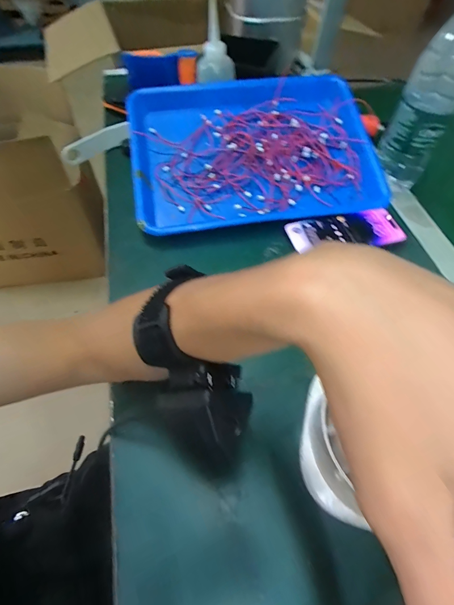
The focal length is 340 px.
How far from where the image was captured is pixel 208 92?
1.698ft

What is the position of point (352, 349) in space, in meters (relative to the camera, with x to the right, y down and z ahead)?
(0.039, 0.015, 0.105)

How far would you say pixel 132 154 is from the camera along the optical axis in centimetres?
48.2

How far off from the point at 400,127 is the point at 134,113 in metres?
0.371

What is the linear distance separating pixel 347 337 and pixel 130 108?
20.77 inches

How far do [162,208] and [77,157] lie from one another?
0.192 meters

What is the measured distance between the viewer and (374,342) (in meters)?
0.103

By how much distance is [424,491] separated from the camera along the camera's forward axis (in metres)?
0.095

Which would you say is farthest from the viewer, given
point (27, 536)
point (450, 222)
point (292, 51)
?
point (450, 222)

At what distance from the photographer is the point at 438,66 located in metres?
0.384

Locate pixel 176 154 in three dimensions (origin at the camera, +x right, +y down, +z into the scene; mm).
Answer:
(-72, -212, 489)

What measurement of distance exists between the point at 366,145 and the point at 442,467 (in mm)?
492

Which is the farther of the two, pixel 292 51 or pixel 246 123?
pixel 292 51

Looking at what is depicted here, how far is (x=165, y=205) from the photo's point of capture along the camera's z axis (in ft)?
1.498

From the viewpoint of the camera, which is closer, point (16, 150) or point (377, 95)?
point (377, 95)

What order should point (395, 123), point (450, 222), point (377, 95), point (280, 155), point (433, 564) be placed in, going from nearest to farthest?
point (433, 564) < point (395, 123) < point (280, 155) < point (377, 95) < point (450, 222)

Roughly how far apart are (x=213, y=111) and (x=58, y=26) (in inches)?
38.44

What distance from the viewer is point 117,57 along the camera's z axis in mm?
705

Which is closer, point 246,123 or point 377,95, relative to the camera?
point 246,123

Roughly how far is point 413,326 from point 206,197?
15.91 inches

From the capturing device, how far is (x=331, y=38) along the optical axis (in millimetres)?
626

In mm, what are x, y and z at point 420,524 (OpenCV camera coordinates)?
(54, 62, 95)

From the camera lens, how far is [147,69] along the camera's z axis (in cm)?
67.6
